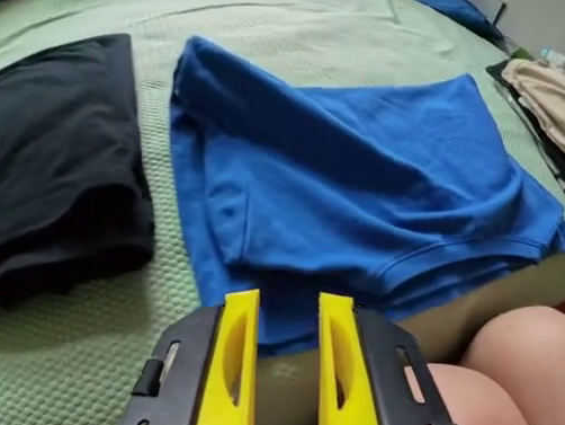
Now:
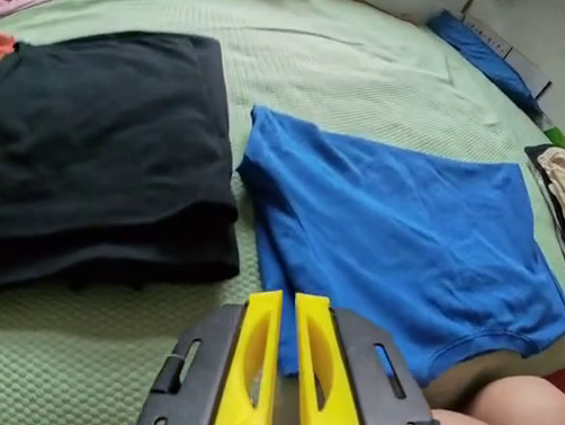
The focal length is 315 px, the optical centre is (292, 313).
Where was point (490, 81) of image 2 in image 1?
[440, 14]
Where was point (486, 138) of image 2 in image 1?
[440, 64]
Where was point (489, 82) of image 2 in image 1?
[439, 15]
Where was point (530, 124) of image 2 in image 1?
[490, 47]
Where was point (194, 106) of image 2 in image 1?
[97, 101]
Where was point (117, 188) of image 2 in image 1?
[25, 200]
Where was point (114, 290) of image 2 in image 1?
[42, 299]
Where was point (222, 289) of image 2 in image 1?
[147, 274]
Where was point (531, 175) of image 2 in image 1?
[497, 91]
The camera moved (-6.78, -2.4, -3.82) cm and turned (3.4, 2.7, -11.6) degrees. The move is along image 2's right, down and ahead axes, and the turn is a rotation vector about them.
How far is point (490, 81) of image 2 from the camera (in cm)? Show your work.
Match in image 1: (440, 14)
Lens distortion: too large to triangulate
Depth by eye ≈ 110.9 cm
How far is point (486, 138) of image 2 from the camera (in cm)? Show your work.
Match in image 1: (440, 64)
Lens distortion: too large to triangulate
Depth by eye ≈ 63.9 cm
